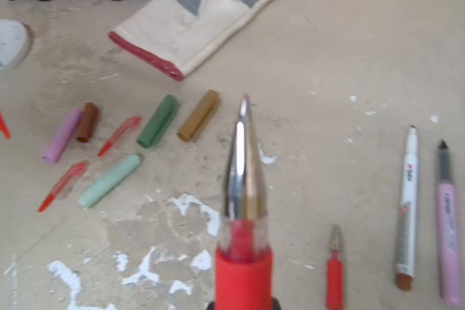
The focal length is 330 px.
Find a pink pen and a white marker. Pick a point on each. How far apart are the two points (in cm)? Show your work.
Pink pen: at (448, 234), depth ~ 22.7 cm
White marker: at (406, 246), depth ~ 22.6 cm
Offset in the image plane ~ 3.0 cm
Depth offset = 22.7 - 22.6 = 0.1 cm
Total distance = sqrt(offset in the image plane**2 + depth offset**2) = sqrt(3.0**2 + 0.1**2) = 3.0 cm
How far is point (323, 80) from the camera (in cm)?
33.5
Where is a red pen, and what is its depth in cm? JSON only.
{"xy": [74, 171], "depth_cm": 30.0}
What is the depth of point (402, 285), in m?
0.217
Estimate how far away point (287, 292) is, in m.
0.227
